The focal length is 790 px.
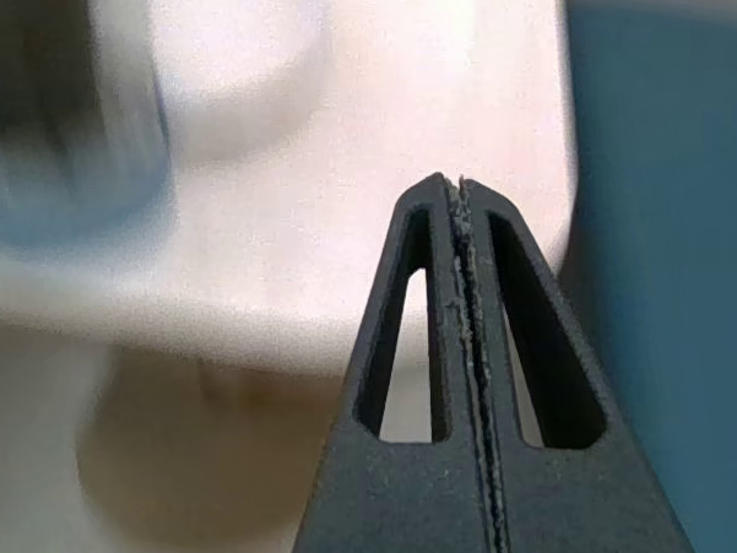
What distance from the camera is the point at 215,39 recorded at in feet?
1.403

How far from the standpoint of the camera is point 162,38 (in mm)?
417

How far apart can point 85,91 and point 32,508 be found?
86.6 cm

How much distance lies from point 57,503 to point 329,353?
85.8cm

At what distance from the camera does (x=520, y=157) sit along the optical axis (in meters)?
0.465

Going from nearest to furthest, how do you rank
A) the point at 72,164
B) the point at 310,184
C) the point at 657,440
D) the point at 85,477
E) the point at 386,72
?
the point at 72,164 → the point at 310,184 → the point at 386,72 → the point at 657,440 → the point at 85,477

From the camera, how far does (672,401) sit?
2.403 ft

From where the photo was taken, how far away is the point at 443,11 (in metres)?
0.586

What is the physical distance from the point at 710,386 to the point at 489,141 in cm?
41.3

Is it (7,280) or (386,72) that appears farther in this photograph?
(386,72)

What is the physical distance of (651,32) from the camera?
122.4 cm

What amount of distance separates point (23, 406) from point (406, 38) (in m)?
0.895

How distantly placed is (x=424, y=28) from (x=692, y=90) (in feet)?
2.293

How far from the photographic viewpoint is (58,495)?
42.36 inches

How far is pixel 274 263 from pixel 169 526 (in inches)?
31.37

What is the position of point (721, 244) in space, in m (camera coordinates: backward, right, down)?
(-0.886, 0.400, -0.037)

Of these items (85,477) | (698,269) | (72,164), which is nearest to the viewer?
(72,164)

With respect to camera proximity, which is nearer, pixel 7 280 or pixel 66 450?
pixel 7 280

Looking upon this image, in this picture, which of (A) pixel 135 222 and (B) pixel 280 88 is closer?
(A) pixel 135 222

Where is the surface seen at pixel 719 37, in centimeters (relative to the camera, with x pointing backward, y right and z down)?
(-123.1, 56.0, -38.3)

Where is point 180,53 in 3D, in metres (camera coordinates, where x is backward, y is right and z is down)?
(-0.425, -0.103, -0.122)

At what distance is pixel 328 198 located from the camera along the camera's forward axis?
426 millimetres

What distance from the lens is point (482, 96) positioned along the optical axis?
1.669 feet
